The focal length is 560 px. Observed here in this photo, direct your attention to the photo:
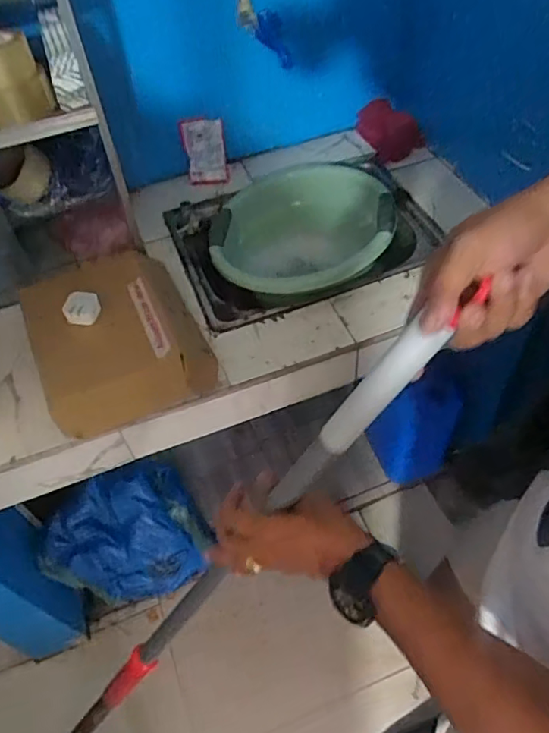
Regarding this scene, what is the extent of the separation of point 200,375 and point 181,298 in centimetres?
18.8

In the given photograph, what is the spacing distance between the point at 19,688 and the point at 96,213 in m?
1.150

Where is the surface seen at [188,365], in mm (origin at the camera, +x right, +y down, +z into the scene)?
(-129, -2, 838)

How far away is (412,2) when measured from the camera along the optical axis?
0.997 m

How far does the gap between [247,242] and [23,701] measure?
3.975 feet

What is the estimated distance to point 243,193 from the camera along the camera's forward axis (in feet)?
3.854

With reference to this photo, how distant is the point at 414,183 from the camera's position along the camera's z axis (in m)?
1.171

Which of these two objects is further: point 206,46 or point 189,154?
point 189,154

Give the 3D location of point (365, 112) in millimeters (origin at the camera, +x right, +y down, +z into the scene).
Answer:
(205, -570, 1256)

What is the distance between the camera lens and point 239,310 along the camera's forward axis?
38.78 inches

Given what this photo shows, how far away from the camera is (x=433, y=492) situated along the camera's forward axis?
5.215 ft

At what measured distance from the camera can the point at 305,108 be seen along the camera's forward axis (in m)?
1.204

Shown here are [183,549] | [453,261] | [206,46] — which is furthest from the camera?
[183,549]

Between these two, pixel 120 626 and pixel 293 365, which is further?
pixel 120 626

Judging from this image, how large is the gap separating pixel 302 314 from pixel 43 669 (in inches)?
44.51

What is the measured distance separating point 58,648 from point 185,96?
1.316m

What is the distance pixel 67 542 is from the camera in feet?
3.929

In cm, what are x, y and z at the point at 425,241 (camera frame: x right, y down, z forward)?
(28.0, -23.2, 103.9)

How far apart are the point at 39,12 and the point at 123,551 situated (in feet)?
3.391

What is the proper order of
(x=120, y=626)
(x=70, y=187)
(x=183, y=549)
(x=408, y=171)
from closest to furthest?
(x=70, y=187), (x=408, y=171), (x=183, y=549), (x=120, y=626)

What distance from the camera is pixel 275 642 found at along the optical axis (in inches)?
56.57

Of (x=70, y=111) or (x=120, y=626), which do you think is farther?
(x=120, y=626)

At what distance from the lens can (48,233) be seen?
0.991m
